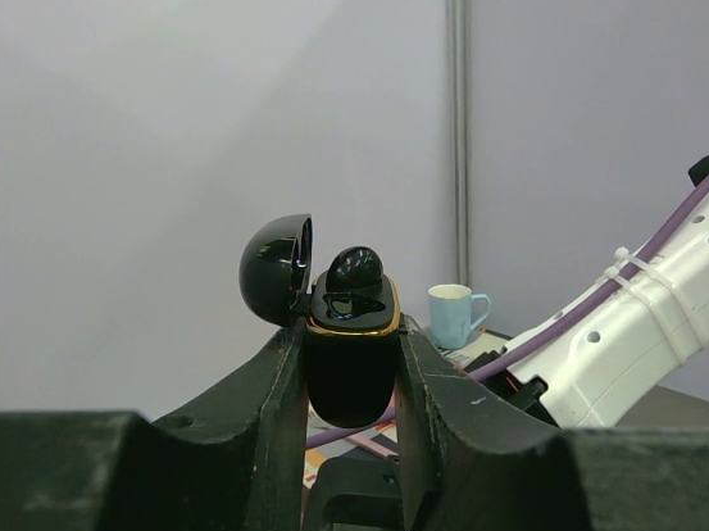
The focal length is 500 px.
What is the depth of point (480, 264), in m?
1.118
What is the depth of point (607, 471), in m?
0.031
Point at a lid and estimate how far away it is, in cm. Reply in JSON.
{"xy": [275, 263], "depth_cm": 11.7}
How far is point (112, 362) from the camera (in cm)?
72.0
